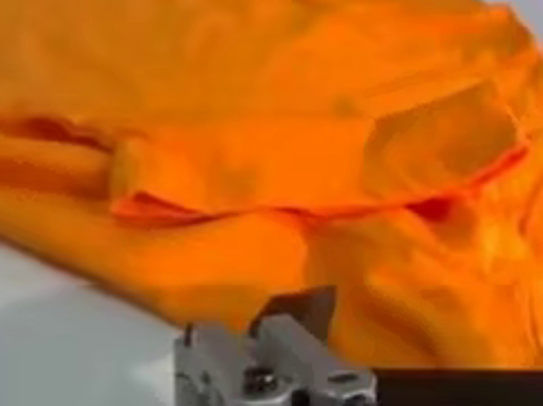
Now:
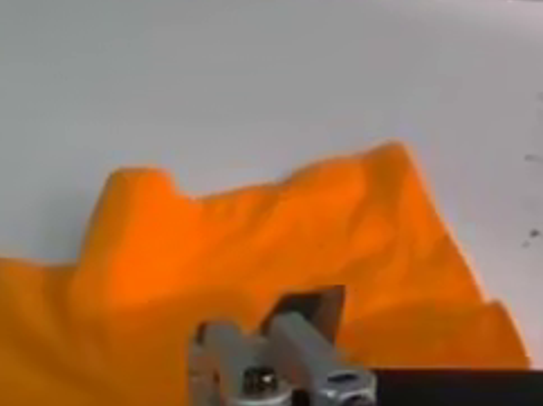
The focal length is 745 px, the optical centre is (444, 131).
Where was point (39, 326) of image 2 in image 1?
[216, 66]
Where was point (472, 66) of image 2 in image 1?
out of view
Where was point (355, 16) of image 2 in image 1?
out of view
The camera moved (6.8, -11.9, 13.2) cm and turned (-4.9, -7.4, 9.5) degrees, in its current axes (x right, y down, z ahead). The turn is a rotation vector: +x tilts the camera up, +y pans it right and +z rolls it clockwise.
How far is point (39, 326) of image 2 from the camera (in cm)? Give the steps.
Match in image 1: (216, 66)
Lens distortion: small
Without the rotation = (216, 66) rotated by (4.9, 7.4, -9.5) degrees = (303, 34)
Shift in y = 34 − 326 = -292 px
Pixels from centre = 34 − 131 = -97 px
Depth = (focal length × move down − pixels from centre × move ahead) ÷ shift = (745 × (-11.9) − (-97) × 13.2) ÷ (-292) = (-8865.5 − (-1280.4)) ÷ (-292) = -7585.1 ÷ (-292) = 26.0 cm
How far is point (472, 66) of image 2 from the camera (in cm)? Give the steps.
Match in image 1: out of view, so can't triangulate
Depth ≈ 39.2 cm
